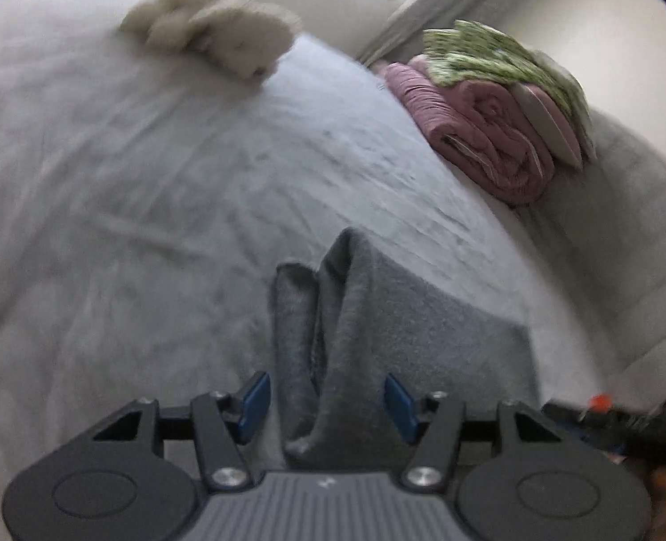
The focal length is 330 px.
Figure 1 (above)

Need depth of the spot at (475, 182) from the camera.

96.0 cm

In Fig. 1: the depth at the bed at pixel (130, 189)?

17.9 cm

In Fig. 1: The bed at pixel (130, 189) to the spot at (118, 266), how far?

6.2 cm

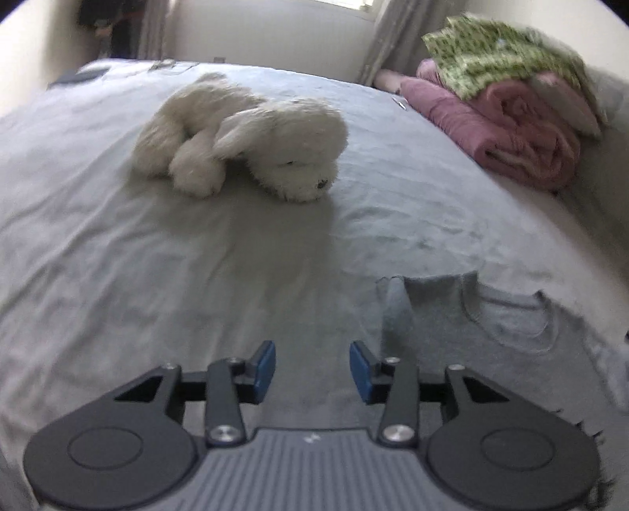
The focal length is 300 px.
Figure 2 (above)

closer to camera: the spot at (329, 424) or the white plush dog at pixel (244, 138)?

the spot at (329, 424)

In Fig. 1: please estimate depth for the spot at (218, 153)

25.8 cm

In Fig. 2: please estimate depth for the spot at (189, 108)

33.8 cm

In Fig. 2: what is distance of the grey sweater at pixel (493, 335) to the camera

26.0 cm

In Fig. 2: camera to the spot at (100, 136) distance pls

38.8 cm

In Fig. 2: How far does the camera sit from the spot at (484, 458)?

4.4 cm

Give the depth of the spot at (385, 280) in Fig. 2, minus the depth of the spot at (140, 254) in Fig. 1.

12.5 cm

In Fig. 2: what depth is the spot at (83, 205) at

26.0 cm

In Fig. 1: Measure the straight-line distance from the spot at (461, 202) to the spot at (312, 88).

37.4 cm

